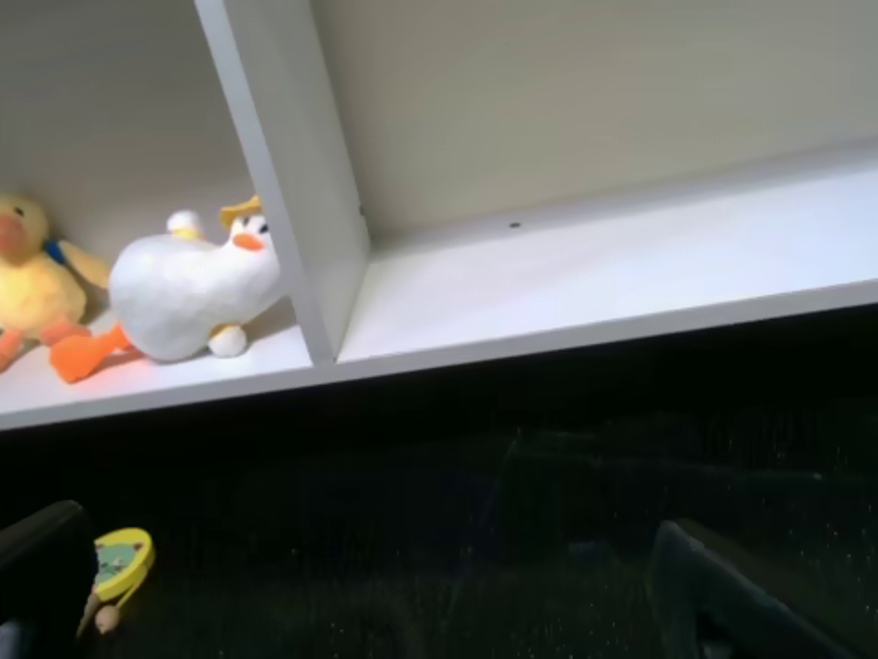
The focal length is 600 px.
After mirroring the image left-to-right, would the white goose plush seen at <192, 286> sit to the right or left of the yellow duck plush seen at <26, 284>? left
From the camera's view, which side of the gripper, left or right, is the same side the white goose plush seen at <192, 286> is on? left
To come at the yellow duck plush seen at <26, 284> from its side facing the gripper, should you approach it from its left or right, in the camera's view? right
